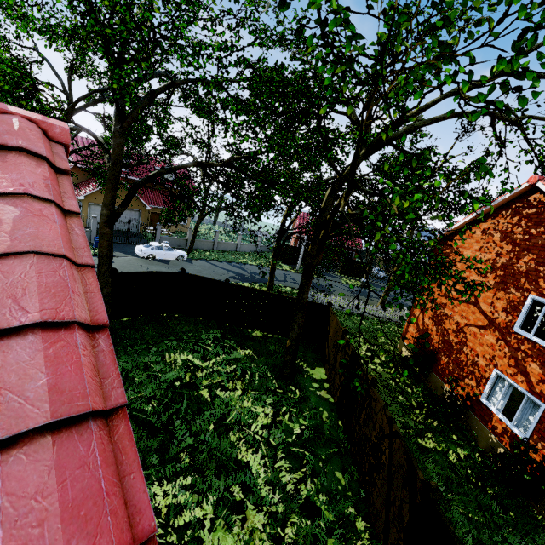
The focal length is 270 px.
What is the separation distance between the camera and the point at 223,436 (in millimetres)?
7961

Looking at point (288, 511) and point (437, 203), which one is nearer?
point (437, 203)

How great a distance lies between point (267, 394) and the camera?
10141mm

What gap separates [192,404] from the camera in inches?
368

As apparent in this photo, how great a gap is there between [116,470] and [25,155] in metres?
2.06

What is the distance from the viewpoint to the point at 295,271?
33.8 metres

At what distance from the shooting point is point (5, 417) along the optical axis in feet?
3.09

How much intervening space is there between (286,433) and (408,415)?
531cm

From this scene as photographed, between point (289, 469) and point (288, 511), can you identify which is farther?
point (289, 469)

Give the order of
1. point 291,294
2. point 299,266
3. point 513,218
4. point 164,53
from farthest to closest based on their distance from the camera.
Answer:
point 299,266 > point 291,294 > point 513,218 > point 164,53

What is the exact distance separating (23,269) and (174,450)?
8.10 metres

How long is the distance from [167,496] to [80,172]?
117 feet

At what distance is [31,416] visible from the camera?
38.0 inches

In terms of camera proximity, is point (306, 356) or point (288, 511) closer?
point (288, 511)

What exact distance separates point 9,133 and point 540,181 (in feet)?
46.5

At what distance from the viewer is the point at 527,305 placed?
9.59 meters

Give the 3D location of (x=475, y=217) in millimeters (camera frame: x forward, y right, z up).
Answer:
(12797, 9538, 2579)

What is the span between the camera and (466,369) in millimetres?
11586

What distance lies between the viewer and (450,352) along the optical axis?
12.6 meters

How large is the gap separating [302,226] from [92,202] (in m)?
22.0

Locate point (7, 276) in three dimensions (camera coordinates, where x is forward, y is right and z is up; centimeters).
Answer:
(125, -121, -2)

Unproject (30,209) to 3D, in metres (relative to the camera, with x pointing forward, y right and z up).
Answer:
(1.55, -1.38, 0.36)

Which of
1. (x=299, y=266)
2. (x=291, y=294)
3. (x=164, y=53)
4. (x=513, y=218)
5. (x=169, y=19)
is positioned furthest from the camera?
(x=299, y=266)
